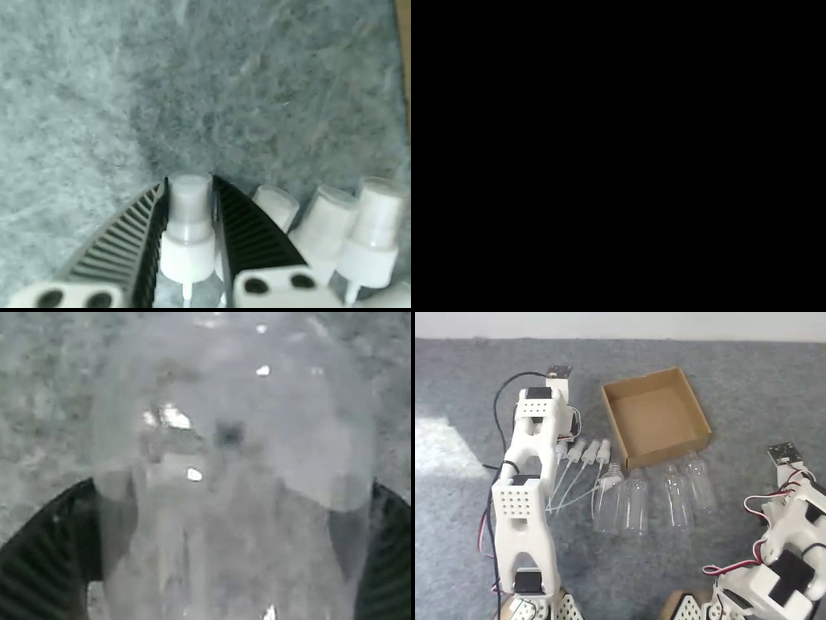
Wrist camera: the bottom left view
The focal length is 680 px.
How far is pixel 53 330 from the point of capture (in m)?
0.116

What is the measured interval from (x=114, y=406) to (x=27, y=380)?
1.6cm

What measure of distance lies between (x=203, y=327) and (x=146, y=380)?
13 millimetres

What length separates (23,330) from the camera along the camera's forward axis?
0.116 meters

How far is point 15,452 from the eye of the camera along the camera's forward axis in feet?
0.414

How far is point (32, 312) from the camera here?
0.114 metres

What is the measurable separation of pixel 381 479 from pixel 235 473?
0.034 metres

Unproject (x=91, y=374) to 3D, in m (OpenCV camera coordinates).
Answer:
(-0.020, -0.016, 0.120)

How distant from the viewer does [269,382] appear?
111mm

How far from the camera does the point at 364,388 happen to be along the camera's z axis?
0.400 ft

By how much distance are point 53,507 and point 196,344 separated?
3.6cm

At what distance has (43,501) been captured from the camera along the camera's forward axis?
131 millimetres

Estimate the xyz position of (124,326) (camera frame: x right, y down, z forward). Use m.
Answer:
(-0.014, -0.024, 0.115)

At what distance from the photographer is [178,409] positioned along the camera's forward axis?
0.112 meters

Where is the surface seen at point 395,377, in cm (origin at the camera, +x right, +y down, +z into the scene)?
(3.5, -1.6, 12.2)

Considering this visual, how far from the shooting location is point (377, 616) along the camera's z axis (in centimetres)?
9.5
